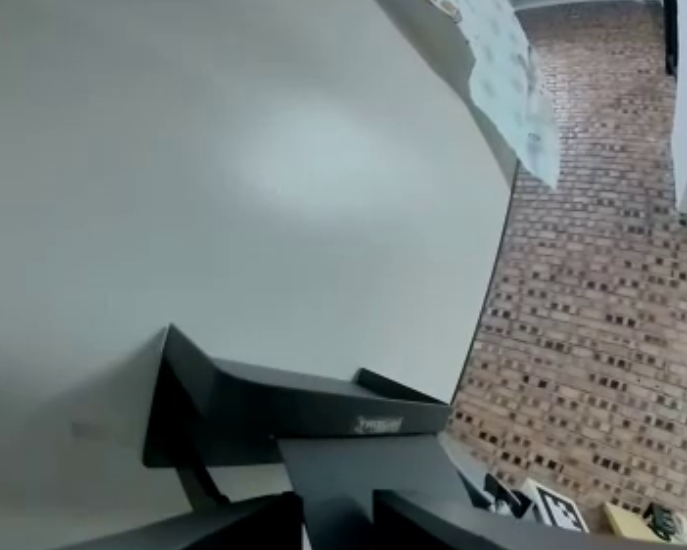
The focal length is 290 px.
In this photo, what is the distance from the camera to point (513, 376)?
1.702 metres

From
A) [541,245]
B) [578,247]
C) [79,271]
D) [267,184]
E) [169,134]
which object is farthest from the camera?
[541,245]

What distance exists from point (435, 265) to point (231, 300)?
0.237 metres

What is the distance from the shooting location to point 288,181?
0.215 meters

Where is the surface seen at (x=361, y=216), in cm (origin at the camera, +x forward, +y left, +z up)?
(26.2, -1.5, 5.1)

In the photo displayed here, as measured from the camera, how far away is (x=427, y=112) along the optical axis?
31.6cm

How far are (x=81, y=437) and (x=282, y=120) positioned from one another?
0.817ft

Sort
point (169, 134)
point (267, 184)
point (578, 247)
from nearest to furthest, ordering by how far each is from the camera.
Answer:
point (169, 134) < point (267, 184) < point (578, 247)

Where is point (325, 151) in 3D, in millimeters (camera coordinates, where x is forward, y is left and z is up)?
(235, 13, 98)

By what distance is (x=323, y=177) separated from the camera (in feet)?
0.770

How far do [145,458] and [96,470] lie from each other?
3.4 centimetres

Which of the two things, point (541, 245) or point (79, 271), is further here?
point (541, 245)

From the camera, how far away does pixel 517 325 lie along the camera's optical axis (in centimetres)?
185.8

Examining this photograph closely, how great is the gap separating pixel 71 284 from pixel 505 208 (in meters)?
0.548

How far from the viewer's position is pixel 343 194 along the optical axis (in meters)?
0.248

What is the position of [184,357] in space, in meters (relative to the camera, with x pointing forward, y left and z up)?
(0.129, 0.078, -0.037)

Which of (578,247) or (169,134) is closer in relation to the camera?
(169,134)

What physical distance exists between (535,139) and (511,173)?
0.279 ft

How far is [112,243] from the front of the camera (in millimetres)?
144

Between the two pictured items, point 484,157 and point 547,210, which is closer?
point 484,157

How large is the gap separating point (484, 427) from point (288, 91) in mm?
2061

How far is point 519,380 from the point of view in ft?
5.457

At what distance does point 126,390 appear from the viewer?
0.479 ft
